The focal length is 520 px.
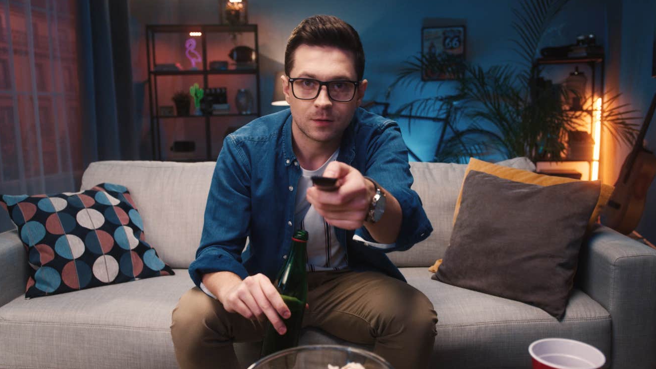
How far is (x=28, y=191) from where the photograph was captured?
2789 mm

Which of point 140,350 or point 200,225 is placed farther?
point 200,225

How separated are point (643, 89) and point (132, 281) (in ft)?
12.7

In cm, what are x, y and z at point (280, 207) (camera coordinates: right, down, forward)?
(-12, 6, 138)

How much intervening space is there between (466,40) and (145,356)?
4.33 m

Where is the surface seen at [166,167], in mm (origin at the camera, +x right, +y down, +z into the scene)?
(-643, -68, 2075)

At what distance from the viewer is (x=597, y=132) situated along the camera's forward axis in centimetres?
487

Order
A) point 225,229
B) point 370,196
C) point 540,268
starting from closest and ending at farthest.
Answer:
point 370,196, point 225,229, point 540,268

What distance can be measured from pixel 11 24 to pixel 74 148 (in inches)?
34.1

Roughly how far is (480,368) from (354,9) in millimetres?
4165

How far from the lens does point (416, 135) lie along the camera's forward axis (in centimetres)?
504

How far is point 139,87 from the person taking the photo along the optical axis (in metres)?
4.45

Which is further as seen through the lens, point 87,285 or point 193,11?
point 193,11

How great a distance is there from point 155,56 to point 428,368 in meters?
4.13

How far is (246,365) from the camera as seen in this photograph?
139cm

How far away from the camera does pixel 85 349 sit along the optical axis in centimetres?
148

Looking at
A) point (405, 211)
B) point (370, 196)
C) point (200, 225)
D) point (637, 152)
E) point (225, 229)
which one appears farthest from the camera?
point (637, 152)

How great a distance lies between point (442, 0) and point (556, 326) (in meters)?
4.07

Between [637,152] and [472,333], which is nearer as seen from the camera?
[472,333]

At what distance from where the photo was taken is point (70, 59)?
10.8 ft

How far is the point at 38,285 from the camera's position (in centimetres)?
162

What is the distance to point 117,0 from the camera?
385cm

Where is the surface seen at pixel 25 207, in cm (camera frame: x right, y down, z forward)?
(-99, 7, 169)
